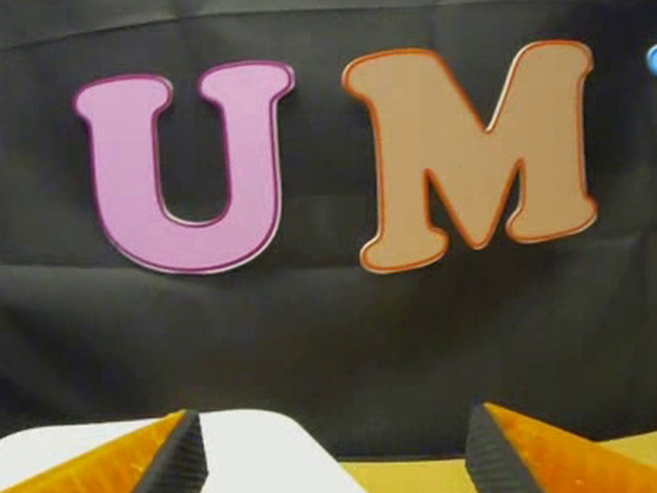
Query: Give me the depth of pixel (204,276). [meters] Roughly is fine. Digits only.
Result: 0.69
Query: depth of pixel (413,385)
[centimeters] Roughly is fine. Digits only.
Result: 71
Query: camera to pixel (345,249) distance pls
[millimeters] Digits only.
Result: 677
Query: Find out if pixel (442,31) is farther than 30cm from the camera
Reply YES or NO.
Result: YES.
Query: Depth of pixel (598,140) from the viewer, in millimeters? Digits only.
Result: 628
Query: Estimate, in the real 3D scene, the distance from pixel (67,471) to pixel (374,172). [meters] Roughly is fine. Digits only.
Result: 0.58
